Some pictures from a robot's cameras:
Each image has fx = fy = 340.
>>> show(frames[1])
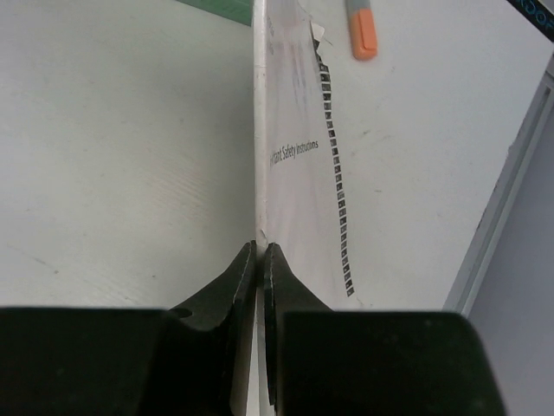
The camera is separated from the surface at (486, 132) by 38.2 cm.
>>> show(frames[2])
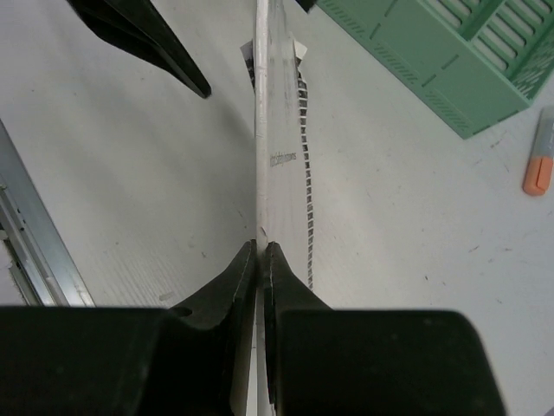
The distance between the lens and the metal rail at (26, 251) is 30.3 cm.
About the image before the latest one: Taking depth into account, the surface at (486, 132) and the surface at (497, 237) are 12.6 cm apart.
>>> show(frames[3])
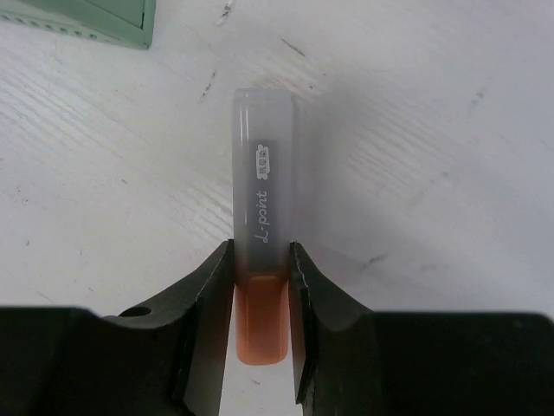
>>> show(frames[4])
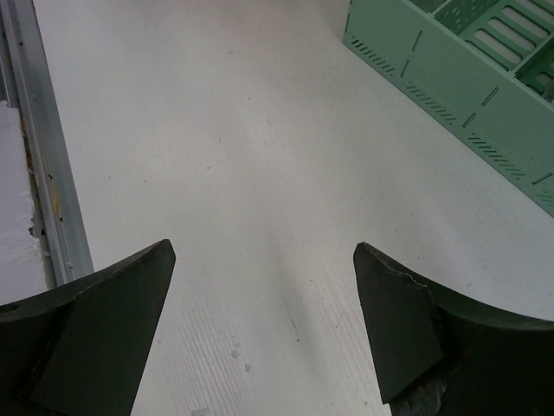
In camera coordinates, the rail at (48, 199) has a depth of 34.5 cm.
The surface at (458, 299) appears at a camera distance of 8.7 cm.
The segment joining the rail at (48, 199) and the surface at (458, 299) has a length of 38.5 cm.
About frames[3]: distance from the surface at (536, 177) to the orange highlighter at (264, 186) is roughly 10.9 cm
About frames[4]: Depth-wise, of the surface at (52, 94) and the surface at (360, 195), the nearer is the surface at (360, 195).
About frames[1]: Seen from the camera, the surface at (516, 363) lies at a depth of 32.8 cm.
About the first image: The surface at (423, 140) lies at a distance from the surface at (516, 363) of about 23.9 cm.
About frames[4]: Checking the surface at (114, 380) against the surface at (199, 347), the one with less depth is the surface at (114, 380).
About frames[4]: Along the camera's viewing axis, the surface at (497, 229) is 30.9 cm out.
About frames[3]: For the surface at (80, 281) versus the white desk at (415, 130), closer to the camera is the white desk at (415, 130).
